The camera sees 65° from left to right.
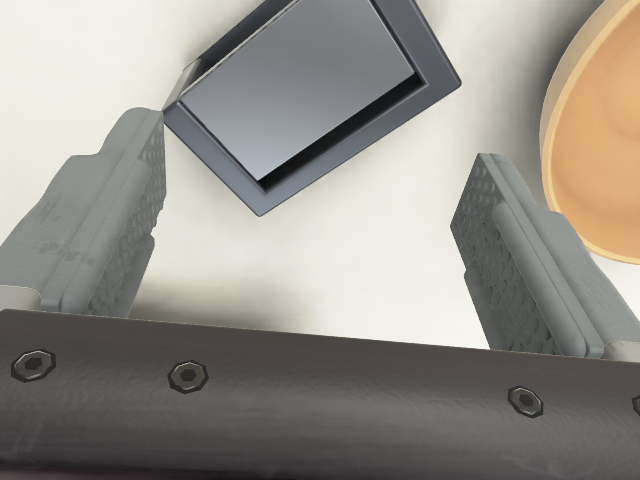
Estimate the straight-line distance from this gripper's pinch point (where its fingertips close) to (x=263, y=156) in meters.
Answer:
0.055

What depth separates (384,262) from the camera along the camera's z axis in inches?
12.15

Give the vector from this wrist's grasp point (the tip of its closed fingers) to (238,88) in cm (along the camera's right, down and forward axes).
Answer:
(-3.0, -3.5, 3.2)

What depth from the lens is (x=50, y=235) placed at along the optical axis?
0.090 metres

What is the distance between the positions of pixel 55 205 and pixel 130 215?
1.4 cm

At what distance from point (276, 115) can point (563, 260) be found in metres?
0.119

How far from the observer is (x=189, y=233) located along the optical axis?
292mm

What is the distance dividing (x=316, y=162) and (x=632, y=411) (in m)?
0.153

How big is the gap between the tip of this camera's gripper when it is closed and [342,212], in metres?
0.134

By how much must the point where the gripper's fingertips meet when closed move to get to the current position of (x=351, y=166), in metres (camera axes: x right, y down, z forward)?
(0.017, -0.019, 0.115)

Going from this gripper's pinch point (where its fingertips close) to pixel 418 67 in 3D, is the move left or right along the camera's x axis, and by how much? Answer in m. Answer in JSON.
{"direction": "right", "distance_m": 0.036}

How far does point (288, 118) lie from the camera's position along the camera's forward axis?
0.191 meters

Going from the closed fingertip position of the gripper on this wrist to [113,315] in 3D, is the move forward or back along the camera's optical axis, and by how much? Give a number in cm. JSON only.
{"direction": "back", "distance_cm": 4.4}

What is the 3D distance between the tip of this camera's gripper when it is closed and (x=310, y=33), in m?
0.055

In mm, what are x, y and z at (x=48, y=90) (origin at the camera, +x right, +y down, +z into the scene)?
(-129, -71, 239)

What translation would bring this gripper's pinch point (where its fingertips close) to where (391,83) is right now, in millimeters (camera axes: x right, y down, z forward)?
(27, -37, 32)

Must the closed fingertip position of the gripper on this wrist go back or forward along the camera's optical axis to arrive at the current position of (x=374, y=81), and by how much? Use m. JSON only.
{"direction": "forward", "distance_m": 0.031}

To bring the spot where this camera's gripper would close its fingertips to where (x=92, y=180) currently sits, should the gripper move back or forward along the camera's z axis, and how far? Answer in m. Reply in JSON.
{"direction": "back", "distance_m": 0.047}

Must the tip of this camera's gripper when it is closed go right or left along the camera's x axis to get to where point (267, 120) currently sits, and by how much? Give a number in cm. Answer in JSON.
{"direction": "left", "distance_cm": 2.0}

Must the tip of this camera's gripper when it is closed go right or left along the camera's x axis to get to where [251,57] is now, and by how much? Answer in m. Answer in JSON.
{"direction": "left", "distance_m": 0.024}
